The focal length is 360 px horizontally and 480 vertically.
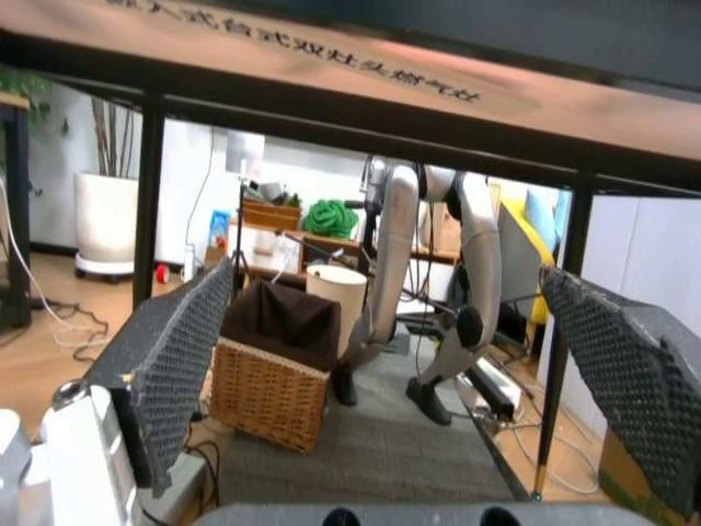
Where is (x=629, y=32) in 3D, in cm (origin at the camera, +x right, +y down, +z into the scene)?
(16.8, -10.3, 21.0)

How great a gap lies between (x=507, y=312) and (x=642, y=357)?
2.381 meters

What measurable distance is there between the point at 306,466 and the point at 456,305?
163.7 cm

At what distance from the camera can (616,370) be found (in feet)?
0.291

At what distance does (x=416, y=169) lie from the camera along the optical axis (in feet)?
3.476

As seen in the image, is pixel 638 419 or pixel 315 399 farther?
pixel 315 399

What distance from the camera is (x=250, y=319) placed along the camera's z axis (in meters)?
1.166

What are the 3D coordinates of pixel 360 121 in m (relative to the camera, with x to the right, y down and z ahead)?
(0.019, -0.174, 0.579)

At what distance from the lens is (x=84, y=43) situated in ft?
1.634

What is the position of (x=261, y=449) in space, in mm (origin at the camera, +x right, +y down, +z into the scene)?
(-234, 373, 931)

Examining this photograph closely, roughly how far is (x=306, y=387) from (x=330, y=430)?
0.194m

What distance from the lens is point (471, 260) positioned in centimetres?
105.3

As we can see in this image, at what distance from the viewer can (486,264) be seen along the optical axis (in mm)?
1027

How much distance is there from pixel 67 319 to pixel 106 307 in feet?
0.642

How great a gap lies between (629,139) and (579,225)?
434 millimetres

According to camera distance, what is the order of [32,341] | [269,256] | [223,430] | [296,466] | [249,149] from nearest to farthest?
[296,466] → [223,430] → [32,341] → [249,149] → [269,256]

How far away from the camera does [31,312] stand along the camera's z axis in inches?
65.24

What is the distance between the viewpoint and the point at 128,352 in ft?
0.245

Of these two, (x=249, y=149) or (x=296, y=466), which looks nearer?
(x=296, y=466)

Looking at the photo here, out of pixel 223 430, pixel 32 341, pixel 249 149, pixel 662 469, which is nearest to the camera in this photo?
pixel 662 469

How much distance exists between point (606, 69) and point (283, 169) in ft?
7.956

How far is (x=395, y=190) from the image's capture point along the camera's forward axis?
1007 mm

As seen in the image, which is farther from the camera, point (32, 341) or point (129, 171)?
point (129, 171)
